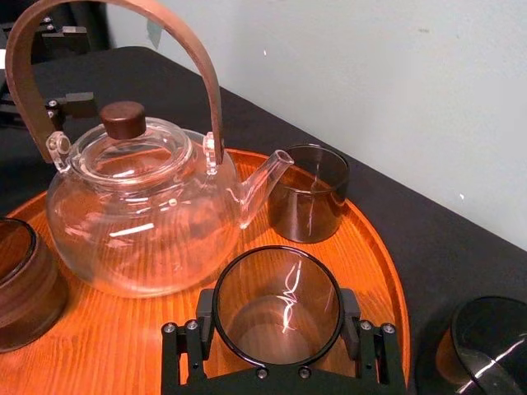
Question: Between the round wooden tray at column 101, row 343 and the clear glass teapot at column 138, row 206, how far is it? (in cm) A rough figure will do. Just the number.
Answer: 10

